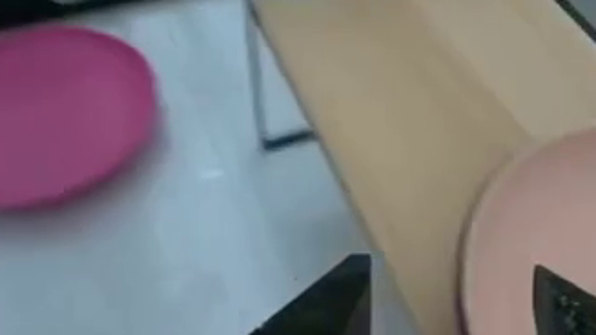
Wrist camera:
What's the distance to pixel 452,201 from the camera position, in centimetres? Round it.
29 centimetres
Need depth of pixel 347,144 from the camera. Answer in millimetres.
317 millimetres
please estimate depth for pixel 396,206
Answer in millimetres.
292 millimetres
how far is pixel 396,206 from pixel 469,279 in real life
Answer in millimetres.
56 millimetres
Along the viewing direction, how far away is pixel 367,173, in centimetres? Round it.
30 centimetres
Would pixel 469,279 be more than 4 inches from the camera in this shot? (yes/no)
Yes
